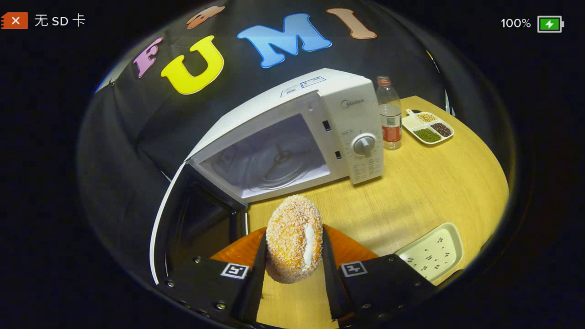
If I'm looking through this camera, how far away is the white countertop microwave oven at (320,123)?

Approximately 9.3 in.

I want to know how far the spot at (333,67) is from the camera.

Approximately 18.0 in.

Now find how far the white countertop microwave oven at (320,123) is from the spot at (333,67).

Approximately 18.2 in.

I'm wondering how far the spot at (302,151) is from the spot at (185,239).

Approximately 15.5 in.

